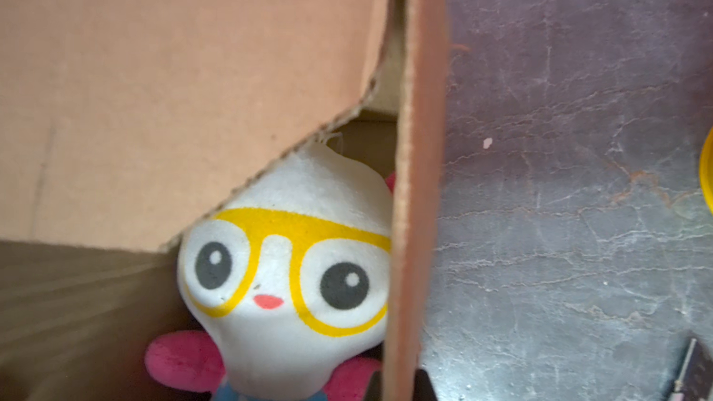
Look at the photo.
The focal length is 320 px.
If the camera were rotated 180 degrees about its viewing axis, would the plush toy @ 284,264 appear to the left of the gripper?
no
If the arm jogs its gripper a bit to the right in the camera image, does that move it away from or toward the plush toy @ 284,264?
away from
